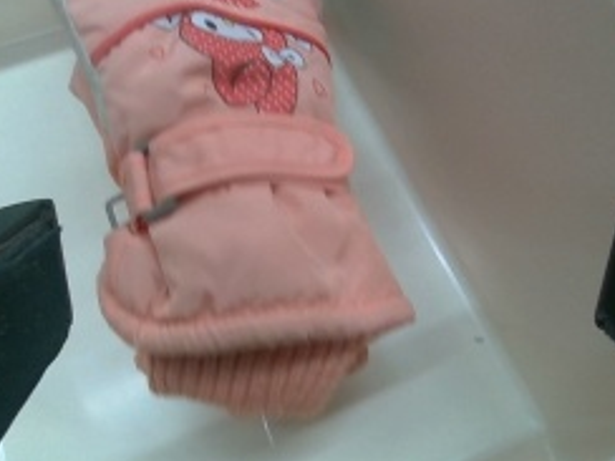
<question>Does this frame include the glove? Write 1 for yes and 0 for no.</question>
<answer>1</answer>
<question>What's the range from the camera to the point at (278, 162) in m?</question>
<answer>0.163</answer>
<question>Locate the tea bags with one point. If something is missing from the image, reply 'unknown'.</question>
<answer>unknown</answer>
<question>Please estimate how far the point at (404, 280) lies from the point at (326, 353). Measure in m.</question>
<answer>0.094</answer>
